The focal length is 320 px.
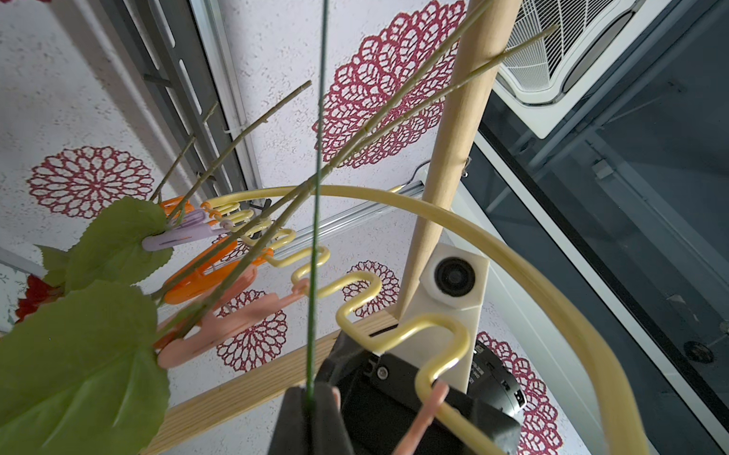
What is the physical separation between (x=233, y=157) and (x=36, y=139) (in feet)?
0.85

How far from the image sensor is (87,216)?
492 millimetres

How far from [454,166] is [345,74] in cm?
33.5

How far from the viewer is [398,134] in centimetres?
78.6

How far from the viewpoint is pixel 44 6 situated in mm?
265

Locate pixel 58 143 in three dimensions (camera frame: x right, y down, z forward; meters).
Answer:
(-0.417, -0.107, 0.373)

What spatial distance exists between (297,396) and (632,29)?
80.65 inches

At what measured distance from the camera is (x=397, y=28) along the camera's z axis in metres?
0.51

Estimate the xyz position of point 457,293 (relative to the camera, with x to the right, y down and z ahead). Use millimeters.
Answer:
(54, 38, 208)

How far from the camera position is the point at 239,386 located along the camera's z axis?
0.47m

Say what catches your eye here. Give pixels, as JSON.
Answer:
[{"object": "dark glass partition", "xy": [695, 235]}, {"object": "white ceiling air-conditioner cassette", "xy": [574, 14]}]

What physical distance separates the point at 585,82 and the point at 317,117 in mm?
1747

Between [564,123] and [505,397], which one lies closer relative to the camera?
[505,397]

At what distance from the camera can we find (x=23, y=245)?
0.46 m

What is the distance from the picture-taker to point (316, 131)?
62.3 cm

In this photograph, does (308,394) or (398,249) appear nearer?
(308,394)

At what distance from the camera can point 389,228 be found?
104.9 cm

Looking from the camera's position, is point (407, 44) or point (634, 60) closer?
point (407, 44)
